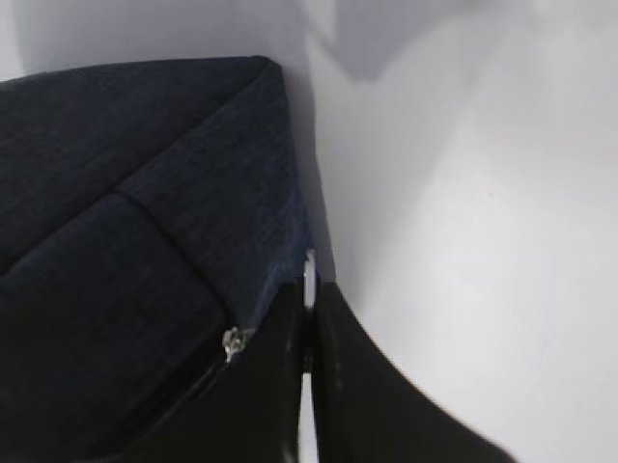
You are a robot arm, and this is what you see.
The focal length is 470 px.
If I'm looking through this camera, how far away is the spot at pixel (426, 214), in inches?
~7.1 inches
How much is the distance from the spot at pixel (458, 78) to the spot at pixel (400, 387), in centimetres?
~10.9 centimetres
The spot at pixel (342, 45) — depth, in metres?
~0.168 metres
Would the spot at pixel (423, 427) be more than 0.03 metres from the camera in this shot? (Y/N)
Y
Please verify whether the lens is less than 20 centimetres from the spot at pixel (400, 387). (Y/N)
Y
